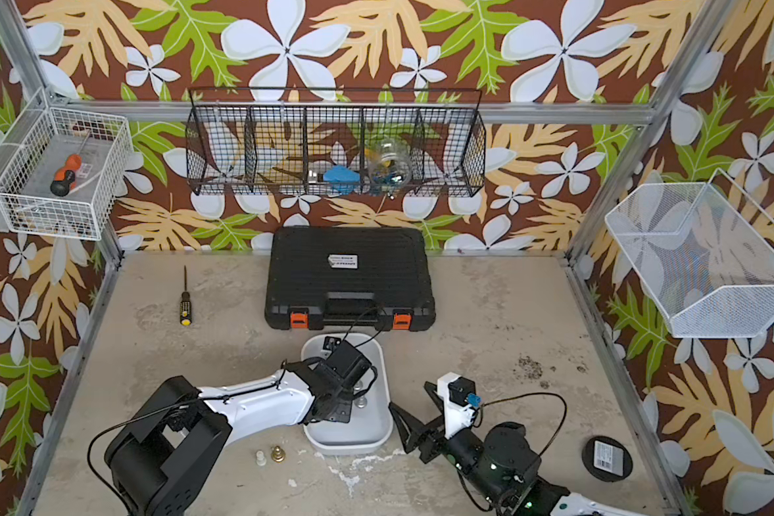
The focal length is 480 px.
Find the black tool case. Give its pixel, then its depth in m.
(327, 276), 1.103 m
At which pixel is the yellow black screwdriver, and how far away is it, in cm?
(185, 301), 111.2 cm
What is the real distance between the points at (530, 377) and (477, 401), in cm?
41.2
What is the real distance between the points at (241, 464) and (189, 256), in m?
0.611
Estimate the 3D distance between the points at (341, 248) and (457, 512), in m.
0.629
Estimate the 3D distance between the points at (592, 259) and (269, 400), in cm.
100.5
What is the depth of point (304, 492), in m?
0.863
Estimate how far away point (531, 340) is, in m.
1.073
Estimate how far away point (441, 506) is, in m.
0.851
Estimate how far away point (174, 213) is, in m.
1.180
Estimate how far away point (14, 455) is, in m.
0.873
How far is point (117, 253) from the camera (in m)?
1.249
